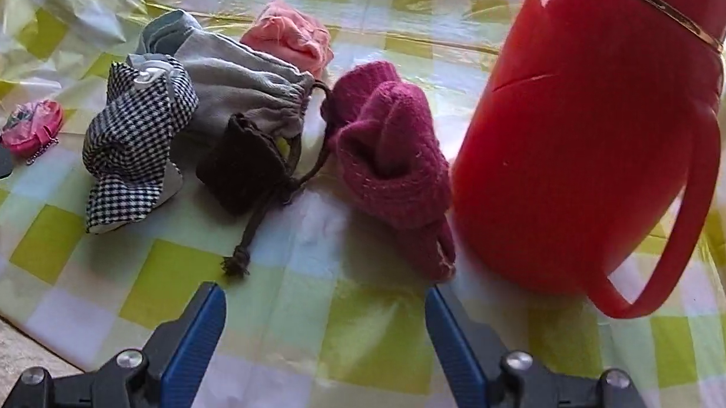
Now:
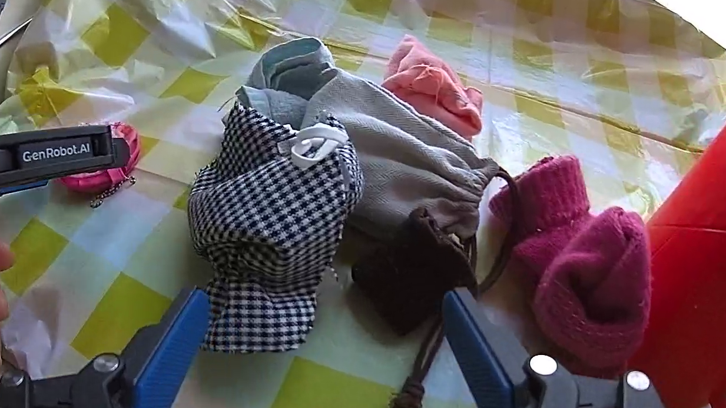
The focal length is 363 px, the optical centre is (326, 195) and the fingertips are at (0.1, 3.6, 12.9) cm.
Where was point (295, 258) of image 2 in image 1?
[137, 151]
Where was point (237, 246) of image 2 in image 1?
[103, 152]
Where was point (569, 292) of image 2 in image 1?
[353, 156]
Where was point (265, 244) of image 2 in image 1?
[118, 144]
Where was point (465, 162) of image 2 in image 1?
[286, 79]
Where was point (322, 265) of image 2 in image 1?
[162, 159]
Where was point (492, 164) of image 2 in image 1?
[308, 78]
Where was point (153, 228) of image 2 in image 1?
[70, 170]
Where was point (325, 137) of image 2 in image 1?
[156, 67]
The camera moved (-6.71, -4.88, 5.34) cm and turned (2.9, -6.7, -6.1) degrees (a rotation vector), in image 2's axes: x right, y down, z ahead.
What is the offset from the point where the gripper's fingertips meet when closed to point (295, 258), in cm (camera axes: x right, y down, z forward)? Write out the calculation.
Same point in image 1: (137, 151)
Lens distortion: too large to triangulate
Estimated depth ≈ 13.5 cm
Right of the camera = (x - centre x) · depth / focal length = (295 - 326) · 13.5 / 363 = -1.2 cm
Down from the camera = (y - centre y) · depth / focal length = (258 - 195) · 13.5 / 363 = 2.3 cm
Offset = (right, down, depth) - fingertips = (-1.2, 2.3, 13.5) - (0.1, 3.6, 12.9) = (-1.3, -1.3, 0.6) cm
Between the fingers? maybe
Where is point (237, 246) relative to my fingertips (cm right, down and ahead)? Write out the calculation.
Same point in image 1: (103, 152)
Lens distortion: too large to triangulate
Estimated depth ≈ 14.0 cm
Right of the camera = (x - centre x) · depth / focal length = (237 - 326) · 14.0 / 363 = -3.4 cm
Down from the camera = (y - centre y) · depth / focal length = (246 - 195) · 14.0 / 363 = 2.0 cm
Offset = (right, down, depth) - fingertips = (-3.4, 2.0, 14.0) - (0.1, 3.6, 12.9) = (-3.5, -1.6, 1.1) cm
Between the fingers? maybe
